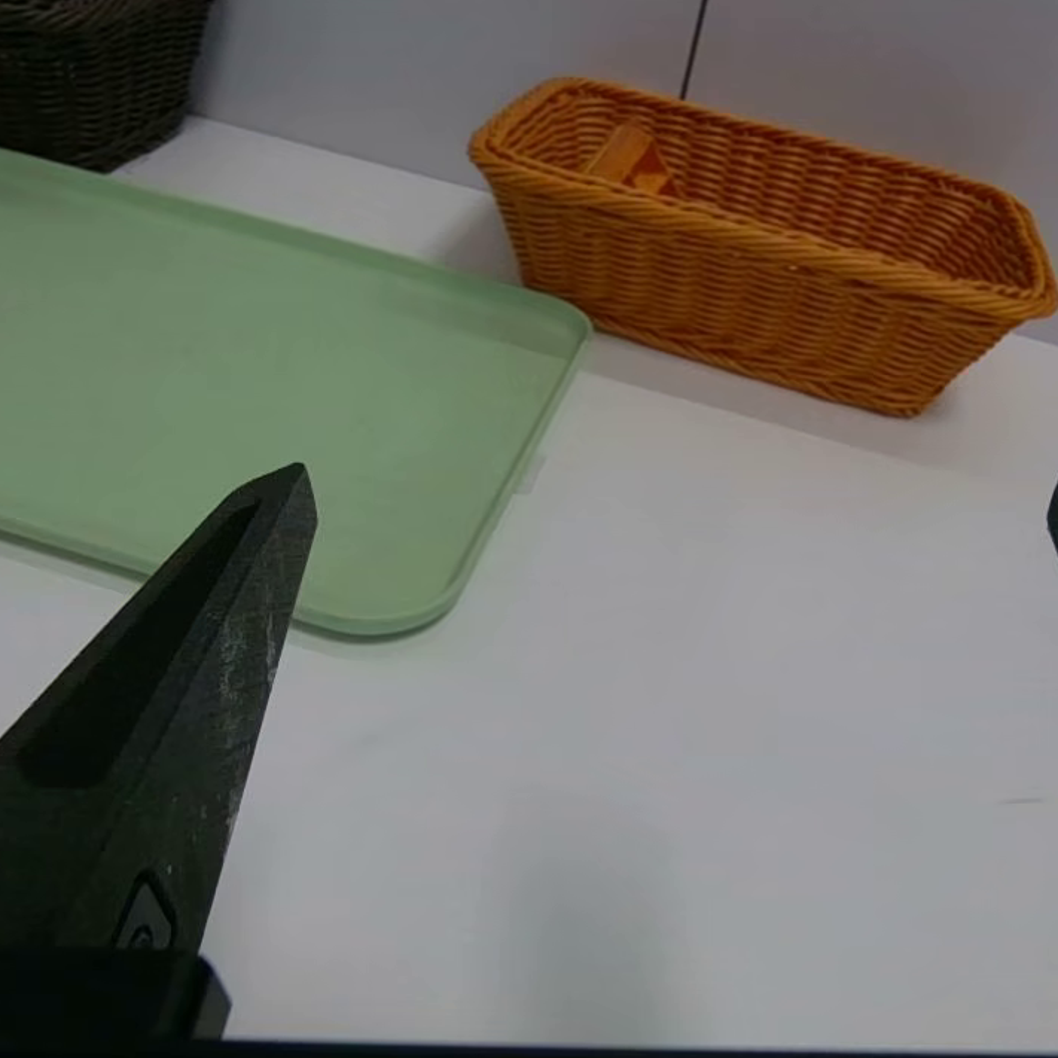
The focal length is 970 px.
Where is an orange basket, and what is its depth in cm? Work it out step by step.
Pixel: (826, 308)
Edges: (479, 171), (1020, 324)
Apparent size = √((1020 − 479)² + (324 − 171)²) = 562 px
Real size ≈ 25.9 cm
Depth = focal length × real size ÷ apparent size = 970 × 25.9 ÷ 562 = 44.7 cm
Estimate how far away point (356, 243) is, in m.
0.552
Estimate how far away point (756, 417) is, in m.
0.477
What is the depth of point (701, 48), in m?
0.576
